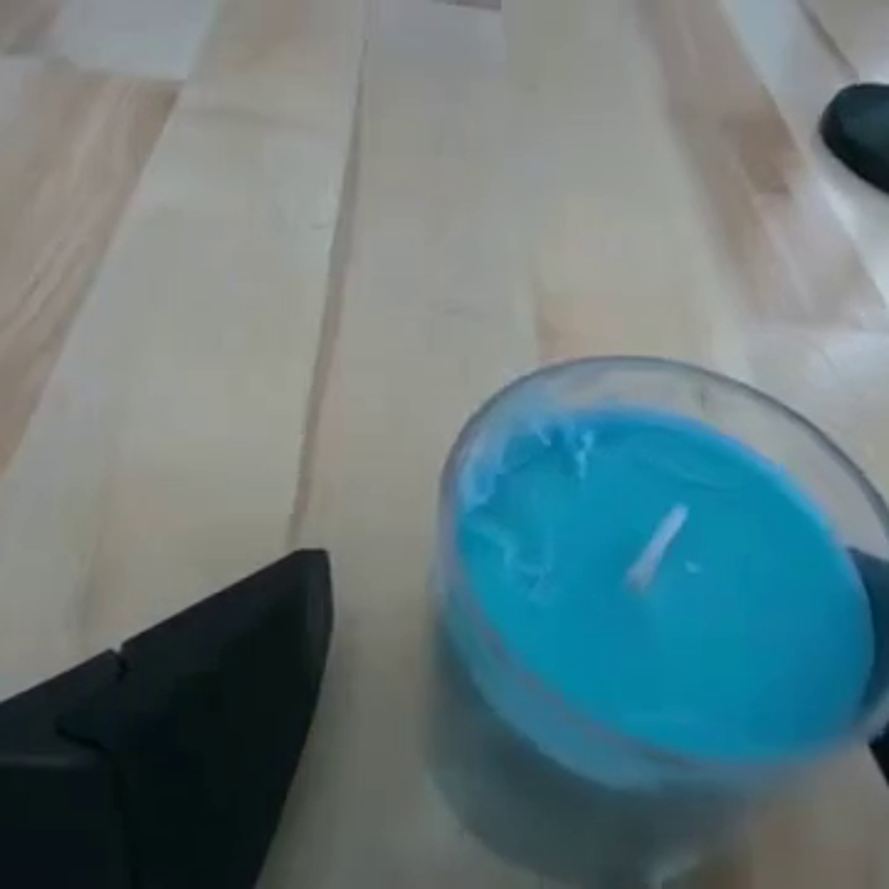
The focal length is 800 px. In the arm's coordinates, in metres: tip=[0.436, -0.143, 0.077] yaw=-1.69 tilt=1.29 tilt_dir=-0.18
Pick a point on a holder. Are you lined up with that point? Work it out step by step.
Holder: pixel (665, 606)
Where the gripper would land if lowered vertically: (582, 591)
Offset right in the image ≈ 0.002 m
Offset up in the image ≈ -0.020 m
Image right, in the arm's axes = (cos(yaw), sin(yaw)) = (cos(-1.69), sin(-1.69)) = (-0.119, -0.993)
Image up, in the arm's axes = (-sin(yaw), cos(yaw)) = (0.993, -0.119)
Move = offset right * image right + offset up * image up = 0.002 * (-0.119, -0.993) + (-0.020) * (0.993, -0.119) = (-0.020, 0.000) m
Goal = tip + move = (0.436, -0.143) + (-0.020, 0.000) = (0.416, -0.143) m
Distance to move = sqrt((-0.020)^2 + 0.000^2) = 0.02000 m
Lined up (within 0.02 m)? 0.02000 >= 0.02, so no
